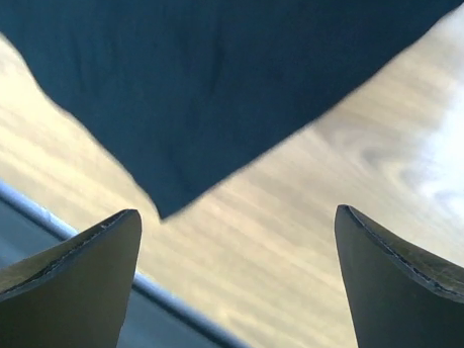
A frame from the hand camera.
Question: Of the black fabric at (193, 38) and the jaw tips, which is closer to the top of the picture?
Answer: the black fabric at (193, 38)

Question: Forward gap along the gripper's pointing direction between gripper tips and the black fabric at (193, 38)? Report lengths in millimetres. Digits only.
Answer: 102

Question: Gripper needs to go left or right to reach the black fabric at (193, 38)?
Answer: left

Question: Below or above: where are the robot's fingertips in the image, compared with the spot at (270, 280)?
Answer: above

